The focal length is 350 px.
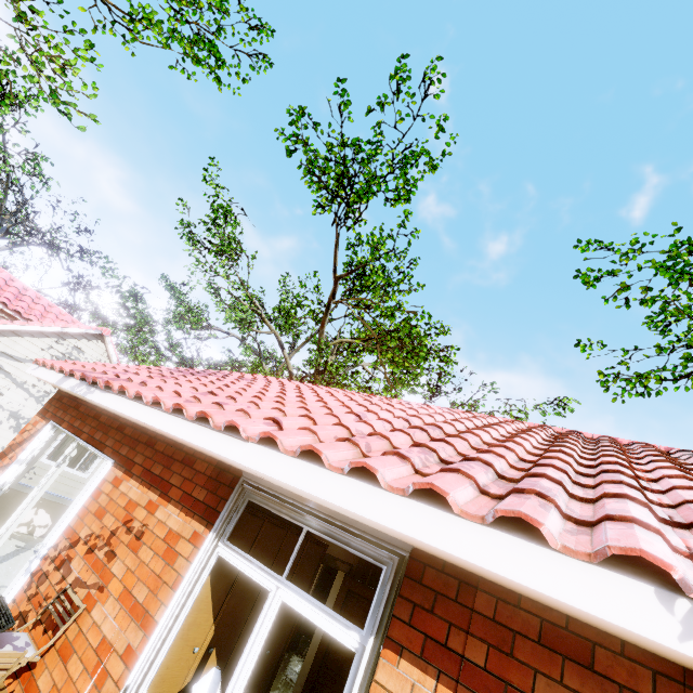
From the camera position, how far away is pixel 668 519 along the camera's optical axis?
7.52 feet

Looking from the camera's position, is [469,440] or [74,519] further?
[74,519]

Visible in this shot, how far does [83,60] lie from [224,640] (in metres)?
10.2

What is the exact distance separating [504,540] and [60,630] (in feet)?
14.2

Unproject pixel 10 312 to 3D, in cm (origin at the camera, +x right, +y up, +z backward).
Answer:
(-1261, 128, -1300)

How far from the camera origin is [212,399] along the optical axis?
4.73 meters

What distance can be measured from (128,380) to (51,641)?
11.1 ft

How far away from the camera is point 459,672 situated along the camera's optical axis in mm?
2098

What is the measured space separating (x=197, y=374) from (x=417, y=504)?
24.5 feet

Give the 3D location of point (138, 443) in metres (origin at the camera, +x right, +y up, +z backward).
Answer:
(-3.04, -1.41, -5.05)

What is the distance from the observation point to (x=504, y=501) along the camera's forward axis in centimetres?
206

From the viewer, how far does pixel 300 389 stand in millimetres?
7629

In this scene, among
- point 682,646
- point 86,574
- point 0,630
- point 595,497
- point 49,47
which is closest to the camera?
point 682,646

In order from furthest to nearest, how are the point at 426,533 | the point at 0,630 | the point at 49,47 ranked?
the point at 49,47 > the point at 0,630 > the point at 426,533

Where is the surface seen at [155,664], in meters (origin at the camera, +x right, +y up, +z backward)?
(-1.65, -2.74, -2.99)

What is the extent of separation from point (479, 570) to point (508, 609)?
427 mm

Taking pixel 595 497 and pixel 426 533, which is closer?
pixel 426 533

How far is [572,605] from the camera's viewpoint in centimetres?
162

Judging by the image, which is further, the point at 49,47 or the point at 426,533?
the point at 49,47

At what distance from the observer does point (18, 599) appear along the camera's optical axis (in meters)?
4.16

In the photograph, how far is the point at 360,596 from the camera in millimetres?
6008

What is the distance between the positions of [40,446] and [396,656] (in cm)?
741

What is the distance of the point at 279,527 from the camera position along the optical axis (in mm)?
4305
